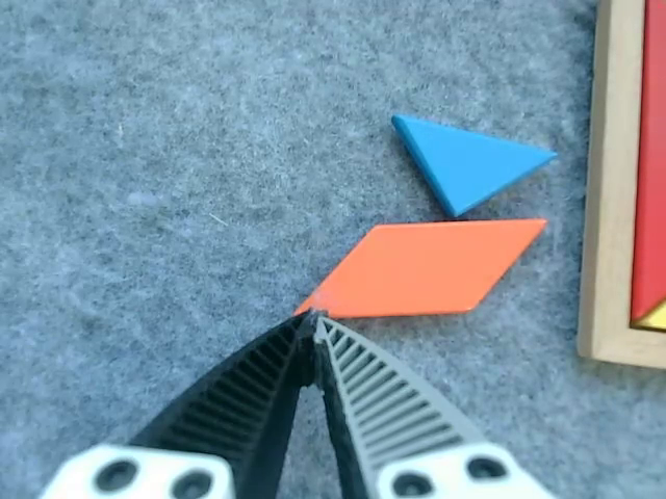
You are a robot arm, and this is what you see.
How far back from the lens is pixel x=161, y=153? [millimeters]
140 mm
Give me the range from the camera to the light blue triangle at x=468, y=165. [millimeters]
130 mm
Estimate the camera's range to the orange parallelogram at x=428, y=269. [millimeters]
127 mm
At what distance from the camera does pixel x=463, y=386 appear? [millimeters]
133 mm
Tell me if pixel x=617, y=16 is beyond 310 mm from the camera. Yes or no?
No
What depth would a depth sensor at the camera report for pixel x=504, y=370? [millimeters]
134 mm
